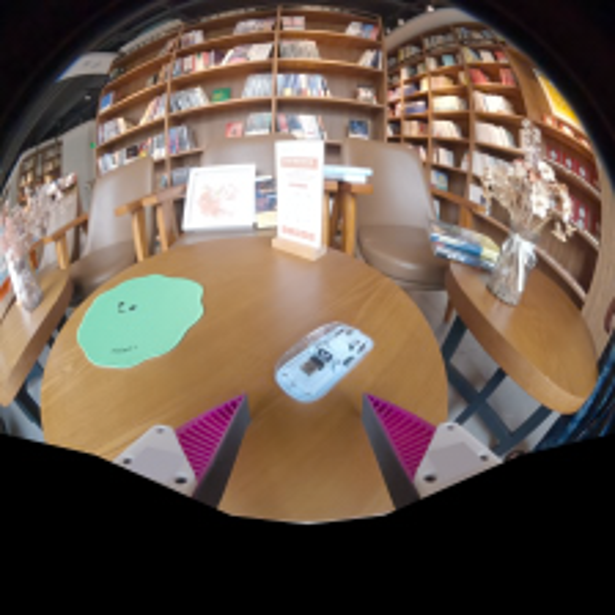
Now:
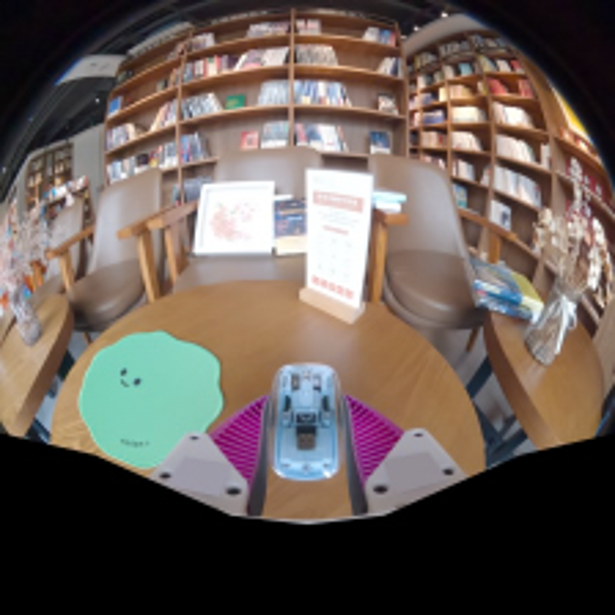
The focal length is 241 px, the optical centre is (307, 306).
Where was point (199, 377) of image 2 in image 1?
[185, 298]
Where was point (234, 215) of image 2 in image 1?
[219, 195]
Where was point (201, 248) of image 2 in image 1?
[189, 224]
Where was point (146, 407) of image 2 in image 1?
[138, 323]
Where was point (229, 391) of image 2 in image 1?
[209, 304]
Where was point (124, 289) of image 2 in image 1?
[118, 263]
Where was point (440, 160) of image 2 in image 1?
[421, 148]
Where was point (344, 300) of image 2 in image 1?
[308, 243]
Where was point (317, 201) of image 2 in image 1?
[283, 165]
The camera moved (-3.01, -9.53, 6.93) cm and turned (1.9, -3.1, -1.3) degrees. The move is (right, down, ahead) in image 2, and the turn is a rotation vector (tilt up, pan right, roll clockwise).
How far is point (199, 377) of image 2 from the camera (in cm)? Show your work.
Match in image 1: (185, 298)
Lens distortion: too large to triangulate
Depth ≈ 27.5 cm
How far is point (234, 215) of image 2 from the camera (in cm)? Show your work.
Match in image 1: (219, 195)
Lens distortion: too large to triangulate
Depth ≈ 83.4 cm
